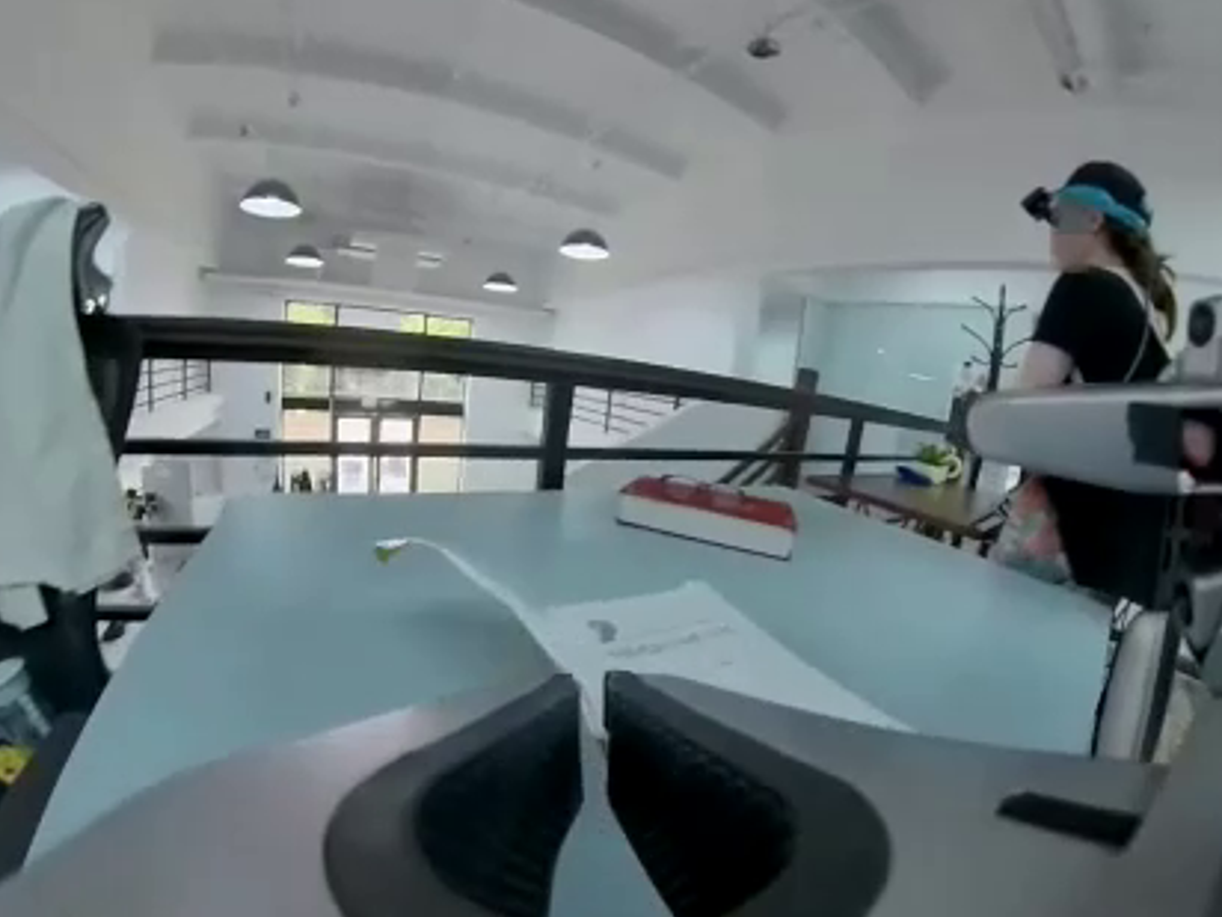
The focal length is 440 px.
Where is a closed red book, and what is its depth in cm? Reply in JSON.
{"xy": [710, 511], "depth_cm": 65.7}
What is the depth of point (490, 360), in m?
0.878
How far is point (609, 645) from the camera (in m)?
0.348
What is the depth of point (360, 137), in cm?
401.1
